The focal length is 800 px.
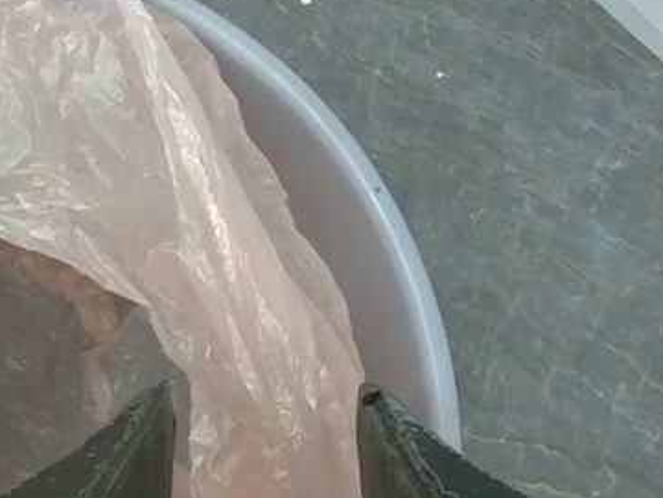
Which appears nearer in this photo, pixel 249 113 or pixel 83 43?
pixel 83 43

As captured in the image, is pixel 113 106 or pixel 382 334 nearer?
pixel 113 106

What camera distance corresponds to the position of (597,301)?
501 mm

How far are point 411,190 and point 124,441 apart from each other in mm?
402

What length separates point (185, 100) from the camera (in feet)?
0.567

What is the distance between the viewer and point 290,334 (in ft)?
0.534

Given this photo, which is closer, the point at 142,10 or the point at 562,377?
the point at 142,10

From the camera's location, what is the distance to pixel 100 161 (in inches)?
6.55

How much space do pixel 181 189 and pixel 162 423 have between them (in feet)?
0.187

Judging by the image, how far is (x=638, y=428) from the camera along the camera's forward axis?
48.2cm

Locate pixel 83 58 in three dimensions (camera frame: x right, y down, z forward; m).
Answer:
(-0.055, -0.042, 0.175)

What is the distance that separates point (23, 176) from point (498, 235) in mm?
376

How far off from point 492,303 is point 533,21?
19.7cm

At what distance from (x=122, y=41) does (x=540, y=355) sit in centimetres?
36.7

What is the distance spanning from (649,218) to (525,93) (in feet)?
0.368

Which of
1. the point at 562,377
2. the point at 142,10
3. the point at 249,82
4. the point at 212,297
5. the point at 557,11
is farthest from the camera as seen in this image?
the point at 557,11

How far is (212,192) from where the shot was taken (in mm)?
165

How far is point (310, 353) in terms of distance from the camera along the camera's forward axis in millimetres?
165

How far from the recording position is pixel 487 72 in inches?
20.95

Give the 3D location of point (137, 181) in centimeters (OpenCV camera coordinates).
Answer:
(-4.1, -1.4, 16.5)

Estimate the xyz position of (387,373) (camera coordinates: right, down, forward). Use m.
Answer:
(0.014, 0.031, 0.199)

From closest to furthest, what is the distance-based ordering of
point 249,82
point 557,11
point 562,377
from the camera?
point 249,82
point 562,377
point 557,11

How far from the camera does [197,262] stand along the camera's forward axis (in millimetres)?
160
